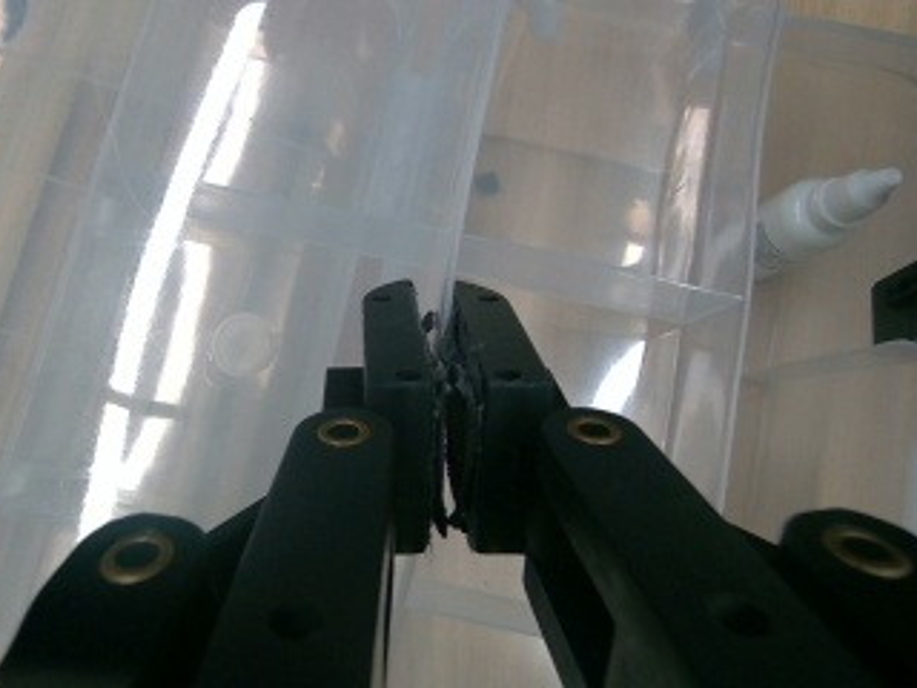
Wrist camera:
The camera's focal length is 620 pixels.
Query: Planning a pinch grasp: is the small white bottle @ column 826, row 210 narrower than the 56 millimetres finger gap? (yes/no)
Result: Yes
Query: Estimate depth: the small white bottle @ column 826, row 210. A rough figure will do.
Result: 9 inches
